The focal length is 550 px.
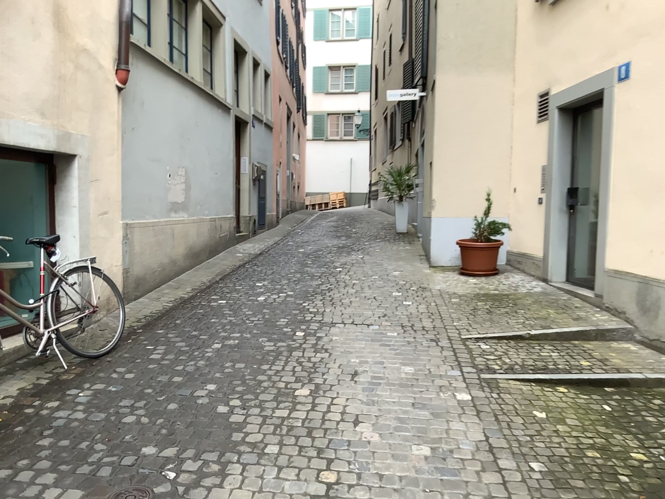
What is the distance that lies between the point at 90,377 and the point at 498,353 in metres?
2.98

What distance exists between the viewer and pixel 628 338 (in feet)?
15.5

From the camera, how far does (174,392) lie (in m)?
3.49

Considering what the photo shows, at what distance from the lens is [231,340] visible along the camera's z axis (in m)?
4.57

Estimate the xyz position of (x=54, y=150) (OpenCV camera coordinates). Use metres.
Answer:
(-2.11, -0.77, 4.29)

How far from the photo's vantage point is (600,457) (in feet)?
9.25

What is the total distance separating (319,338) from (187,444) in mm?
1906

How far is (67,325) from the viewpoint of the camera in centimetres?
397

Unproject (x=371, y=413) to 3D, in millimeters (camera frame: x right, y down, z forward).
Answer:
(258, 949, 3211)

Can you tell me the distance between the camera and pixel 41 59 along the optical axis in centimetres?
411

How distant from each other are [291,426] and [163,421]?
721mm

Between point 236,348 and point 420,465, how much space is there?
2.06 meters

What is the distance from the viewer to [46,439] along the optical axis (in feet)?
9.37

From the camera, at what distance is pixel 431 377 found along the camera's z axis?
3789 millimetres

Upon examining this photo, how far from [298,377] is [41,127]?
2.66 metres

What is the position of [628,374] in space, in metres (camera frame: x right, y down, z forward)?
(2.12, 0.88, 3.89)

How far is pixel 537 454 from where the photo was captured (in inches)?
111
